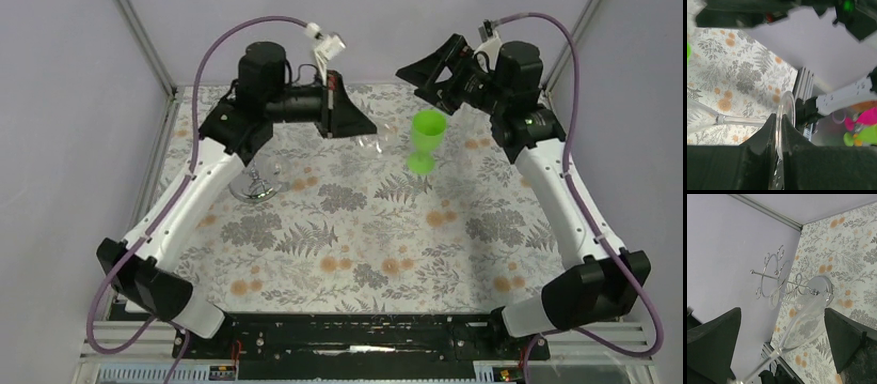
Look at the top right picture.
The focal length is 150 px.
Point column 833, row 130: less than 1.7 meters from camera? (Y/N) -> Y
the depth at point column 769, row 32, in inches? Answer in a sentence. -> From where the picture was taken, point column 769, row 32 is about 29 inches away.
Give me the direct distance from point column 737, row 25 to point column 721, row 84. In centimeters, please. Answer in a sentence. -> The 3D distance between point column 737, row 25 and point column 721, row 84 comes to 37 centimeters.
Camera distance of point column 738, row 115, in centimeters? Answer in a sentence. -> From the viewpoint of this photo, point column 738, row 115 is 54 centimeters away.
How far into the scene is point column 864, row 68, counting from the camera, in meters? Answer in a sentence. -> The camera is separated from point column 864, row 68 by 0.79 meters.
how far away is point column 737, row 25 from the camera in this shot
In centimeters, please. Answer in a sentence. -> Looking through the camera, point column 737, row 25 is about 22 centimeters away.
